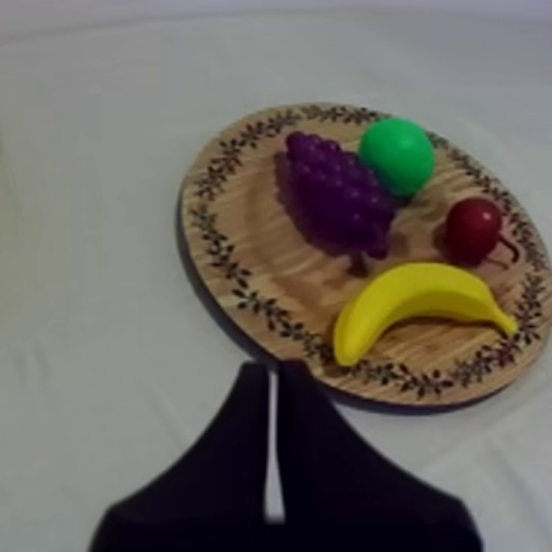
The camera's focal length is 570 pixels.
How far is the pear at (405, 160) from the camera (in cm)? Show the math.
Physical span ~ 6.8 cm
Edge pixels: (374, 124), (426, 184)
Apparent span = sqrt((426 - 374)**2 + (184 - 124)**2) = 79 px
Distance = focal length * physical span / apparent span = 570 * 6.8 / 79 = 49.1 cm
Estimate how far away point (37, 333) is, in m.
0.353
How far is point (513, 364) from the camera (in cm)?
39.1
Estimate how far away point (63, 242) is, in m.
0.407
